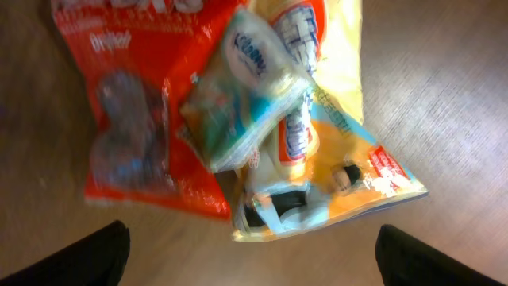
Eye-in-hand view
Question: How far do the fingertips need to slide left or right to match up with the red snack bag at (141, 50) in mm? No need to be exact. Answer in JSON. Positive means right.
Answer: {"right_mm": -50}

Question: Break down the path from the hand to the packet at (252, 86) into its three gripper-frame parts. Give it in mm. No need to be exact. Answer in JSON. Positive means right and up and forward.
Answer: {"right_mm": 0, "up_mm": 46, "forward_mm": 41}

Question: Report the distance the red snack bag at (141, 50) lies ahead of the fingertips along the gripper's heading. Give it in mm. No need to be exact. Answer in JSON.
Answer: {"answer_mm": 52}

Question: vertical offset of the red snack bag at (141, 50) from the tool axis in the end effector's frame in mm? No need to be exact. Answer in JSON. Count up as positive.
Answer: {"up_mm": 61}

